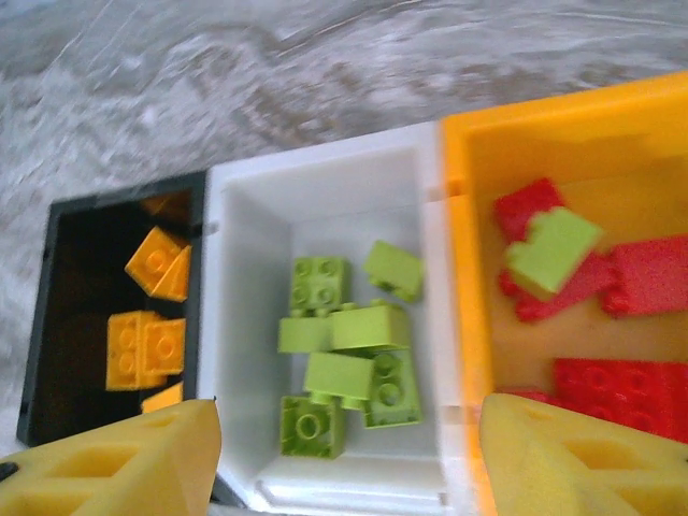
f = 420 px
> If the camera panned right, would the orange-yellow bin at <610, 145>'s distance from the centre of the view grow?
No.
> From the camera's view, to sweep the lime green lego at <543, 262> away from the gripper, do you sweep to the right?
Yes.
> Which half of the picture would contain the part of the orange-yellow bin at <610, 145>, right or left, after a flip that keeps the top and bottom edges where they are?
Left.
